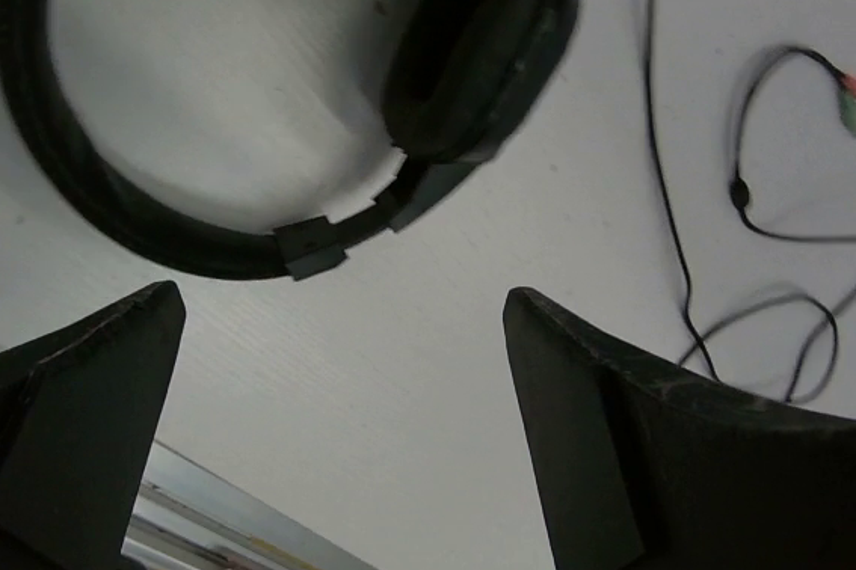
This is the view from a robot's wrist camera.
1. Suppose a robot labels objects in order along a horizontal pass, and the headband located at (310, 249) gets a later label than the padded earcup located at (473, 59). Did it start at the left or right?
right
2. If a cursor moved straight across the picture from right to left, would it pass the padded earcup located at (473, 59) before the headband located at (310, 249)?
yes
3. After rotating the image 180 degrees, would the padded earcup located at (473, 59) be shown lower than the headband located at (310, 249)?
yes
